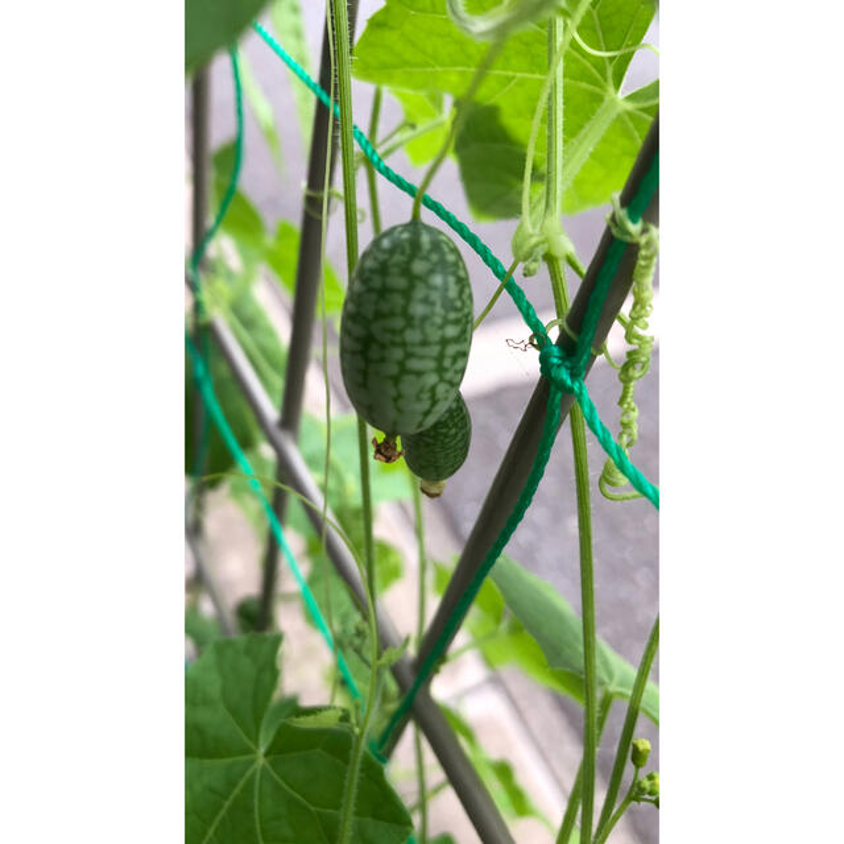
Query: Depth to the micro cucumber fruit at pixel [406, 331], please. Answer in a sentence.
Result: Measured from the camera, the micro cucumber fruit at pixel [406, 331] is 6.1 inches away.
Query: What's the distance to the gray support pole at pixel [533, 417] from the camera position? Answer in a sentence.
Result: The camera sees the gray support pole at pixel [533, 417] at a depth of 7.1 inches.
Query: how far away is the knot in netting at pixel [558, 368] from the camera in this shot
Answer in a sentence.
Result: From the viewpoint of this photo, the knot in netting at pixel [558, 368] is 6.7 inches away.
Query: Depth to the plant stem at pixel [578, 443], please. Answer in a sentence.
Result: The plant stem at pixel [578, 443] lies at roughly 7.2 inches from the camera.
